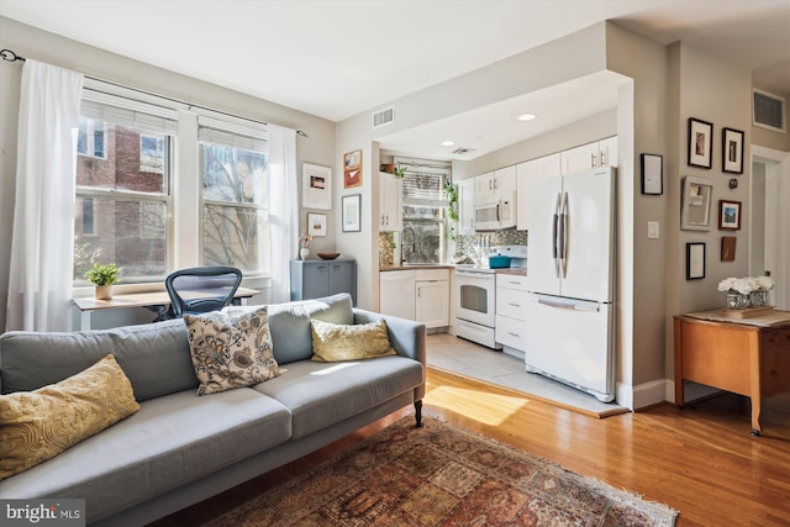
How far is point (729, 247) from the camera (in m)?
3.16
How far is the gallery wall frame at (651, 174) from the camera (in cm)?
282.0
